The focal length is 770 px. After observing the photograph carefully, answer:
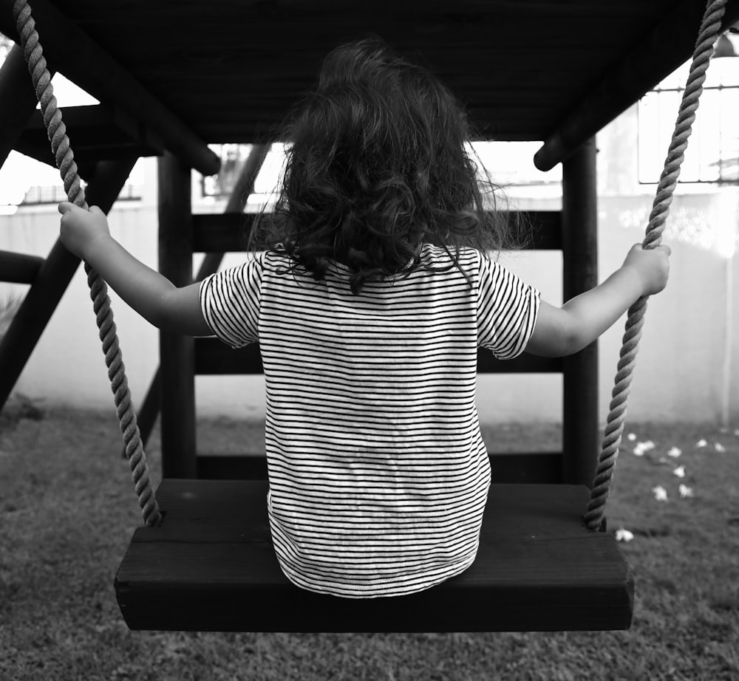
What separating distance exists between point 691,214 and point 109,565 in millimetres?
5358

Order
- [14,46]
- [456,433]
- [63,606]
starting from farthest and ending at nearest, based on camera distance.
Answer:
[63,606], [14,46], [456,433]

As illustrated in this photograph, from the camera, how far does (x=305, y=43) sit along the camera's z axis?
1.74m

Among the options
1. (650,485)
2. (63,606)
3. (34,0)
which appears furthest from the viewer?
(650,485)

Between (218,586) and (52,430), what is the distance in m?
5.34

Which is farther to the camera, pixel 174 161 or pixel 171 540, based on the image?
pixel 174 161

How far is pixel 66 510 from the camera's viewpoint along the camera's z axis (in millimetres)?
4156

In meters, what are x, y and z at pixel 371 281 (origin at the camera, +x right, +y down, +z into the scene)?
(0.00, -0.09, 1.17)

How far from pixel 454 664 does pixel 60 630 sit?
4.58 feet

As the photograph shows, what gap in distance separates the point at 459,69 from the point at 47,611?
243 cm

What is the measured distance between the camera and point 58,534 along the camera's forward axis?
149 inches

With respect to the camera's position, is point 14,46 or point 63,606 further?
point 63,606

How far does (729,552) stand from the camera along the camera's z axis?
3.51 m

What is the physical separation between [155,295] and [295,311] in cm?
27

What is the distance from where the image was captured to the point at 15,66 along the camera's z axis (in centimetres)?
174

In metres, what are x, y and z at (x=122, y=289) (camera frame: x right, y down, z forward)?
(-0.42, -0.09, 1.31)

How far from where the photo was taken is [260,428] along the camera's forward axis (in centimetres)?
643

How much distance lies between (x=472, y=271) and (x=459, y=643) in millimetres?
1918

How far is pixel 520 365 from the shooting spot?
2859 mm

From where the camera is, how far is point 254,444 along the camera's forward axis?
5621 mm

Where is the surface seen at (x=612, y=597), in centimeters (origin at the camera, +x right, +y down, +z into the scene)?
(40, 43, 128)

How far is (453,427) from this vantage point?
1.20 meters
